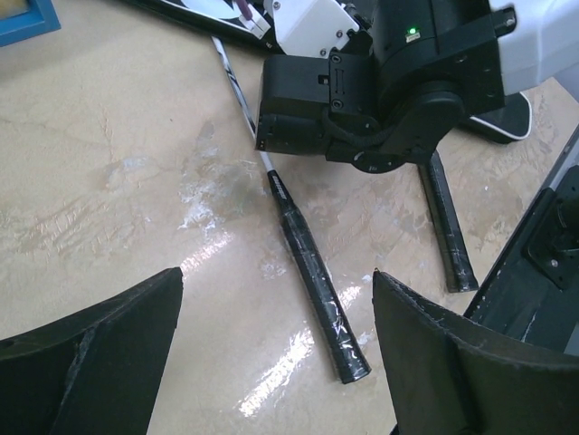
Operator: Does point (471, 216) sit beyond the 100 centimeters mark from the camera? Answer yes or no.
Robot: no
Operator: how far away is point (241, 287) from point (204, 159)
Robot: 13.0 centimeters
Operator: Check whether the distance from the camera to point (241, 287) is below 70 centimeters. Answer yes or no.
Robot: yes
Operator: What depth would a depth sensor at the camera report for point (91, 304)?
Robot: 28.0 centimeters
Operator: Distance between point (471, 216) and point (218, 251) please
Robot: 31.0 centimeters
Operator: Estimate, in the real 3D scene, the distance from point (91, 304) to point (199, 394).
Robot: 11.3 centimeters
